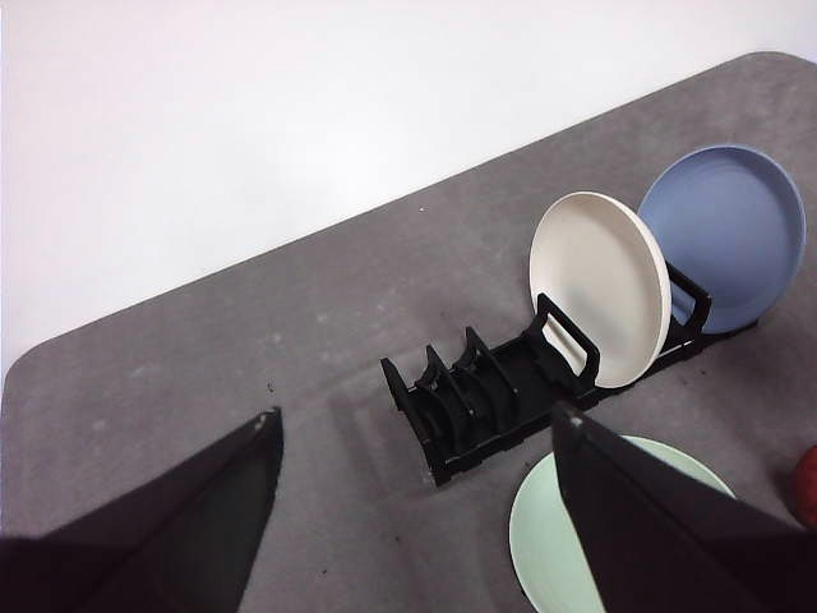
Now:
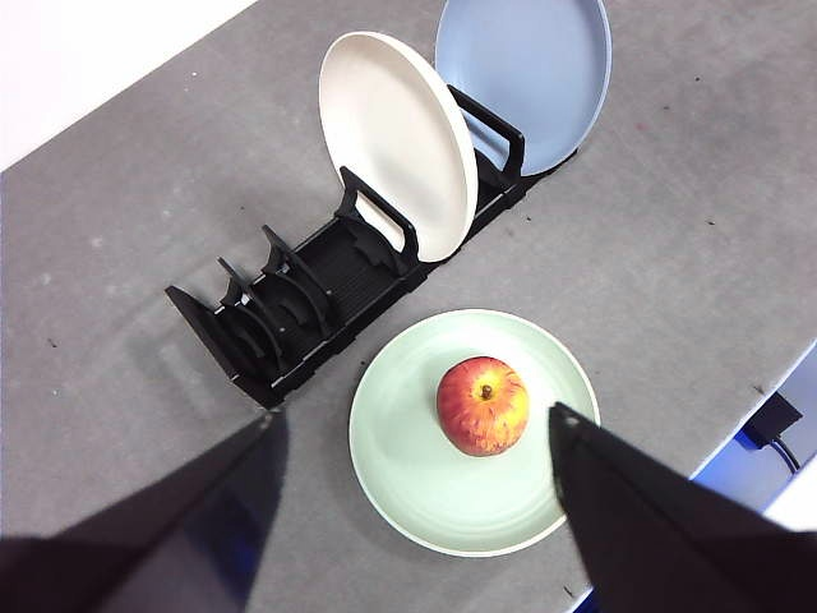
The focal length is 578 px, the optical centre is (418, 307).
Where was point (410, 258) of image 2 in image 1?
[587, 381]
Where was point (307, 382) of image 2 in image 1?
[473, 468]
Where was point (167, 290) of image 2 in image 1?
[382, 361]
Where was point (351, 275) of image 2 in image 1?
[528, 386]
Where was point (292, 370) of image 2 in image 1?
[466, 453]
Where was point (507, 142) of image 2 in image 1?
[693, 301]
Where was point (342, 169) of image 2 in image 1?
[540, 295]
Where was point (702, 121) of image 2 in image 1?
out of view
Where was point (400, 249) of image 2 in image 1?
[578, 372]
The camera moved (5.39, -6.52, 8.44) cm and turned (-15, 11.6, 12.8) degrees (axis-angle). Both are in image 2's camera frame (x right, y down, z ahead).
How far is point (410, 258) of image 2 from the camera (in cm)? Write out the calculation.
Match in image 1: (587, 381)
Lens distortion: small
Corrected for the turn = (587, 381) rotated by (15, -11.6, -12.8) degrees = (462, 204)
Disparity in y = 204 − 258 = -54 px
Pixels from centre = 204 − 307 = -103 px
Depth = (focal length × move down − pixels from centre × move ahead) / disparity = (578 × (-6.52) − (-103) × 8.44) / (-54) = (-3768.56 − (-869.32)) / (-54) = -2899.24 / (-54) = 53.7 cm
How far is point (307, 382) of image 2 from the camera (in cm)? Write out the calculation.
Match in image 1: (473, 468)
Lens distortion: small
Corrected for the turn = (473, 468) rotated by (15, -11.6, -12.8) degrees = (373, 311)
Disparity in y = 311 − 382 = -71 px
Pixels from centre = 311 − 307 = 4 px
Depth = (focal length × move down − pixels from centre × move ahead) / disparity = (578 × (-6.52) − 4 × 8.44) / (-71) = (-3768.56 − 33.76) / (-71) = -3802.32 / (-71) = 53.6 cm
